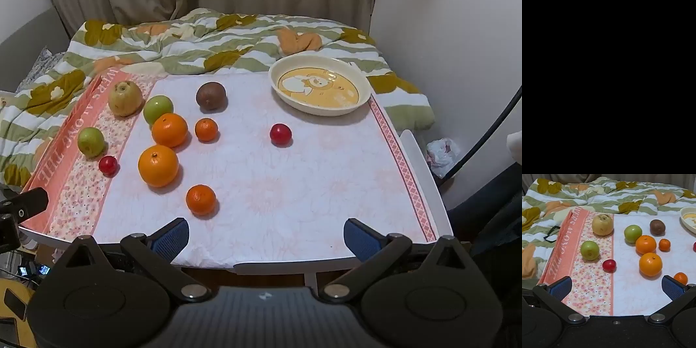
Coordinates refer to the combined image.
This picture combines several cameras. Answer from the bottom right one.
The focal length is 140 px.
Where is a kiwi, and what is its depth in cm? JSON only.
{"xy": [657, 227], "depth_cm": 43.3}
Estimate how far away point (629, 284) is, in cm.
32.2
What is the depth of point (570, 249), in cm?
41.4
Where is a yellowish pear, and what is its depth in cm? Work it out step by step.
Position in the image: (602, 224)
Edge pixels: (602, 213), (602, 236)
Apparent span = 236 − 213 = 23 px
Actual span ≈ 7.3 cm
Distance from the camera = focal length × actual span ÷ apparent span = 140 × 7.3 ÷ 23 = 44.4 cm
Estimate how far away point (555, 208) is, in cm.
92.2
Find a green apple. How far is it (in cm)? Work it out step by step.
Position in the image: (589, 250)
Edge pixels: (588, 240), (591, 261)
Apparent span = √((591 − 588)² + (261 − 240)²) = 21 px
Actual span ≈ 5.6 cm
Distance from the camera = focal length × actual span ÷ apparent span = 140 × 5.6 ÷ 21 = 37.3 cm
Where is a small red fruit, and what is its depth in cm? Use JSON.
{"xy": [609, 265], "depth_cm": 34.2}
